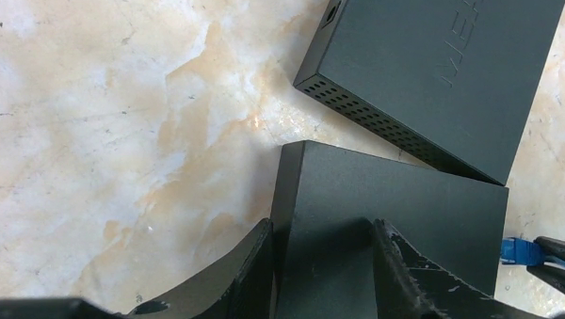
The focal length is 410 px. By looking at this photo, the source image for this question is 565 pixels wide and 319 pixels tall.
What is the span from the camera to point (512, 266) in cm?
20.2

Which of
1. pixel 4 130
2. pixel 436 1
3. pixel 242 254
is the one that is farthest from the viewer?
pixel 436 1

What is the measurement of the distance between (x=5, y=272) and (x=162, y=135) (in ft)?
0.211

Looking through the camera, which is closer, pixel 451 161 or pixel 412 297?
pixel 412 297

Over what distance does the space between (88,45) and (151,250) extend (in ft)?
0.239

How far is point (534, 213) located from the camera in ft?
0.682

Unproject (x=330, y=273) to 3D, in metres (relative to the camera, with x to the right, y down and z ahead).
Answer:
(0.017, 0.039, 0.139)

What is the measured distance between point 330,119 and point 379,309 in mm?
82

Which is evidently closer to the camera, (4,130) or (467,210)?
(4,130)

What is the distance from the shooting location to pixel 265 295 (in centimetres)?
10.5

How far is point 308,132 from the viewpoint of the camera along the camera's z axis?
0.168 meters

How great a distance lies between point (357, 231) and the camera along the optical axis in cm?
14.3

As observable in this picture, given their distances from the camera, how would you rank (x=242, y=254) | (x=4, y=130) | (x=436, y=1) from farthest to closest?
(x=436, y=1), (x=4, y=130), (x=242, y=254)

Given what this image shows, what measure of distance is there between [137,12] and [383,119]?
97mm

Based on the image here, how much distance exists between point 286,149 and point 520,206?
13.8cm

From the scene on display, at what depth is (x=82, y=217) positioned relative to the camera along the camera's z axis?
0.465 feet

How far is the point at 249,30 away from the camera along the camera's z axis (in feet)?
0.531

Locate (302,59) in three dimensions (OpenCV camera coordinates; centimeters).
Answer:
(0.9, -4.1, 16.8)

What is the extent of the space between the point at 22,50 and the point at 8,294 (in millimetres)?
77

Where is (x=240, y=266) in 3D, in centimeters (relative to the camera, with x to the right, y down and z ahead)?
(-1.0, 2.6, 9.9)

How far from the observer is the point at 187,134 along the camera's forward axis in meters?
0.153

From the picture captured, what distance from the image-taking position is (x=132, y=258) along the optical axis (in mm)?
146

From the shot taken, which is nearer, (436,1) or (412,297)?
(412,297)
